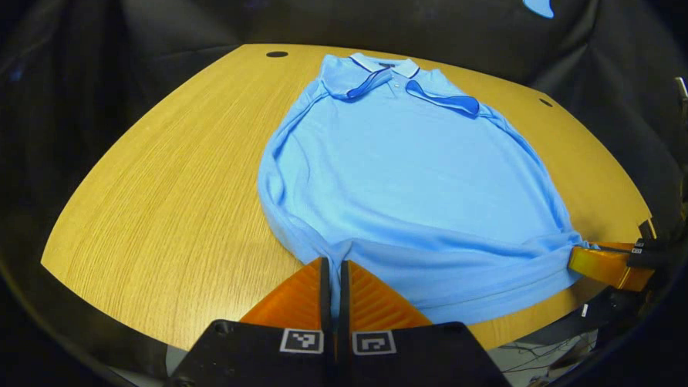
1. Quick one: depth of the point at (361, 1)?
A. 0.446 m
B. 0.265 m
A
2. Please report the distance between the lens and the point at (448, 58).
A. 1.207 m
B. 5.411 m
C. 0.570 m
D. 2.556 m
C
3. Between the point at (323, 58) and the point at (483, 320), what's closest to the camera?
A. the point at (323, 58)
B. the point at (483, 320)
B
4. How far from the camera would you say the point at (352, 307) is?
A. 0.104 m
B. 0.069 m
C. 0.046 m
A
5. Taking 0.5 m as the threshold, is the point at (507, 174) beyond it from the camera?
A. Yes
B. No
B
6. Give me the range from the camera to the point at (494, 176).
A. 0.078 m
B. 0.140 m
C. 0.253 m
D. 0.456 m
C
